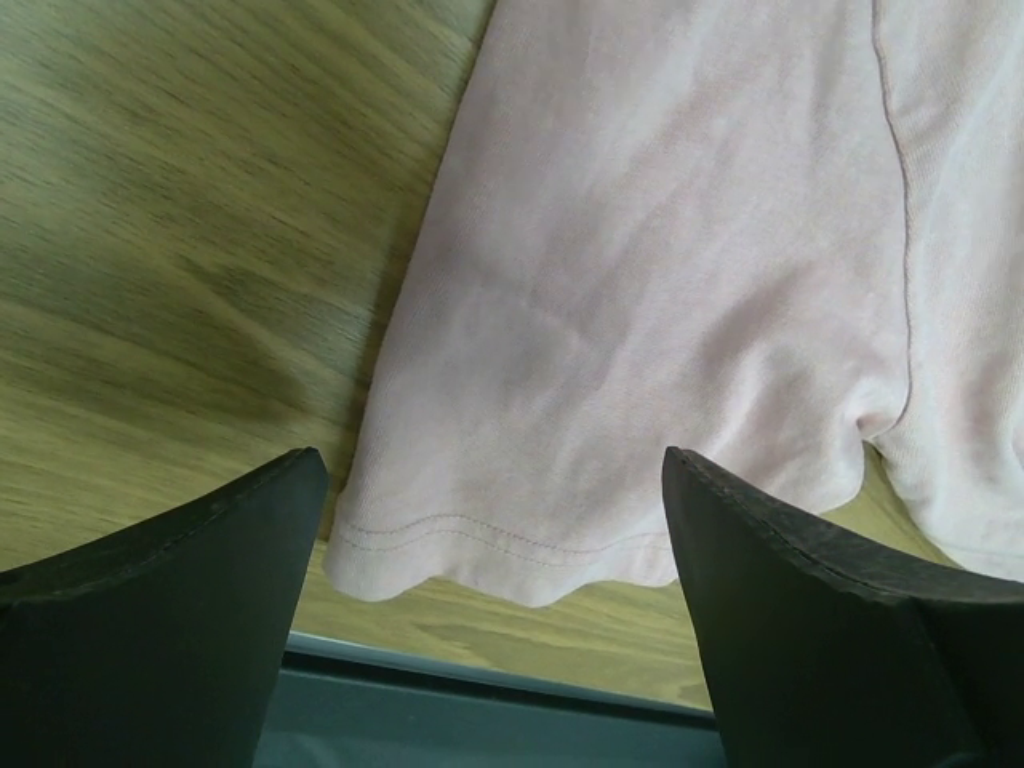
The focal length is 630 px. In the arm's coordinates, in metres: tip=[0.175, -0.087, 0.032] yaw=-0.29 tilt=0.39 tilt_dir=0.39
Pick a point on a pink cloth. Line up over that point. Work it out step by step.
Pink cloth: pixel (724, 228)
Going straight down, the gripper lands at: (466, 400)
Gap right in the picture ~ 0.069 m
Gap up in the picture ~ 0.041 m
Picture right, in the arm's axes = (cos(yaw), sin(yaw)) = (cos(-0.29), sin(-0.29)) = (0.958, -0.286)
Picture up, in the arm's axes = (-sin(yaw), cos(yaw)) = (0.286, 0.958)
Move = gap right * picture right + gap up * picture up = 0.069 * (0.958, -0.286) + 0.041 * (0.286, 0.958) = (0.078, 0.020) m
Target = tip + move = (0.175, -0.087) + (0.078, 0.020) = (0.253, -0.067) m
Distance to move = sqrt(0.078**2 + 0.020**2) = 0.081 m
Already lined up (within 0.02 m)? 0.081 >= 0.02, so no
